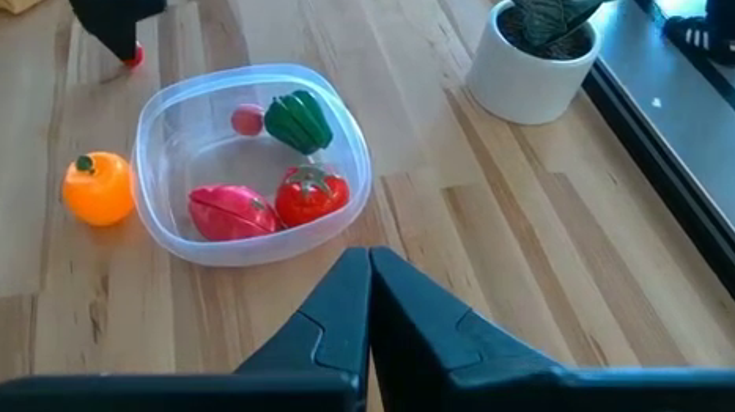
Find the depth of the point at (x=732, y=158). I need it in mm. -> 1475 mm
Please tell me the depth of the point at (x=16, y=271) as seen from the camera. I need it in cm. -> 35.3 cm
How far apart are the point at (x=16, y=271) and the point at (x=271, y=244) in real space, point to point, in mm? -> 191 mm
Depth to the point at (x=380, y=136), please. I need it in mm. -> 464 mm
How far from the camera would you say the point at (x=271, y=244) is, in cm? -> 36.1 cm
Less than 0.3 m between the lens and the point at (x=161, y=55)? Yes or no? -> no
